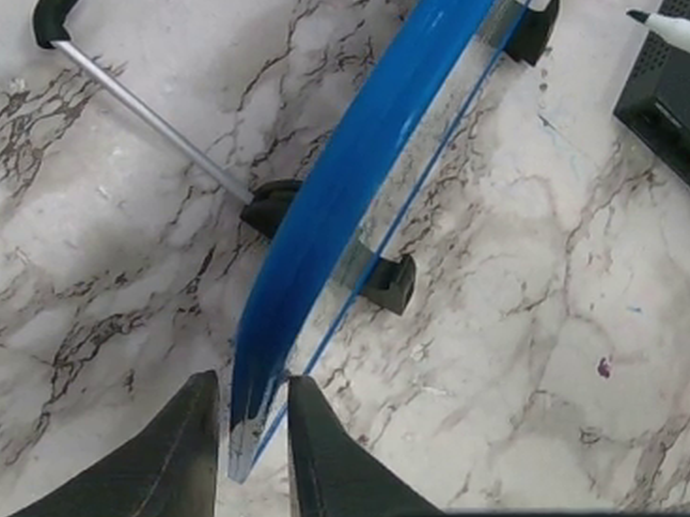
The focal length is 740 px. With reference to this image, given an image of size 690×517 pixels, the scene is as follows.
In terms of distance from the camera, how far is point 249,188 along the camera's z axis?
28.4 centimetres

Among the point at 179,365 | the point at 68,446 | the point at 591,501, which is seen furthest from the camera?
the point at 591,501

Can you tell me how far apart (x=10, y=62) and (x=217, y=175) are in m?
0.081

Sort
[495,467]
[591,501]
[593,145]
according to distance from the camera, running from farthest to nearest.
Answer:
1. [593,145]
2. [591,501]
3. [495,467]

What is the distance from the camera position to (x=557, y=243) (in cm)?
35.6

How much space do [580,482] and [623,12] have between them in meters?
0.239

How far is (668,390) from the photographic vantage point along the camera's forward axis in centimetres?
37.9

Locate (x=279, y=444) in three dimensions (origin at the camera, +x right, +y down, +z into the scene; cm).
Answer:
(-2.5, 7.1, 27.6)

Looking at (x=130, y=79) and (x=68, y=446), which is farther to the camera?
(x=130, y=79)

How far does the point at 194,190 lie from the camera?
0.897 ft

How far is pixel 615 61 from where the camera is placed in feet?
1.283

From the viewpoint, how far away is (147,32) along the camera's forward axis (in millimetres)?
272

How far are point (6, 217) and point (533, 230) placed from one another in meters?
0.228

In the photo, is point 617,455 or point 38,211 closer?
point 38,211

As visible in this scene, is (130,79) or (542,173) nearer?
(130,79)

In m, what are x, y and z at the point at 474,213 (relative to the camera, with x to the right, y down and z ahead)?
(0.057, -0.020, 0.335)

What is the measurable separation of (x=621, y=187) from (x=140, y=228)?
24.4 cm

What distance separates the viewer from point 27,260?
241 mm

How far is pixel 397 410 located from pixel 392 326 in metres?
0.035

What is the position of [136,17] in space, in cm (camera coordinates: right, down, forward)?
(-7.7, -8.9, 27.1)

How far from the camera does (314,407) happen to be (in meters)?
0.123

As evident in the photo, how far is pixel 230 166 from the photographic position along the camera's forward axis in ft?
0.922

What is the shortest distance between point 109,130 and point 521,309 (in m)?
0.195
